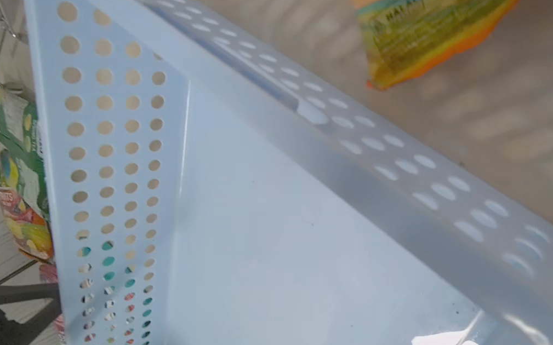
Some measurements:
How much distance separates the camera from pixel 523,169 in inches? Answer: 4.8
How much distance separates the camera from pixel 112,81 in inches? Answer: 9.0
How much distance separates the camera from pixel 515,131 in inches? Answer: 4.8
How much distance separates the camera from pixel 365,3 in inches? Answer: 5.5
How much distance separates the camera from pixel 474,53 in inches? Answer: 5.1
How much distance separates the camera from pixel 281,259 in inches? Answer: 8.9
Give me the direct distance from pixel 515,131 to pixel 474,53. [inches] Answer: 1.2
What distance separates pixel 281,259 from pixel 260,103 in inches? Answer: 5.7
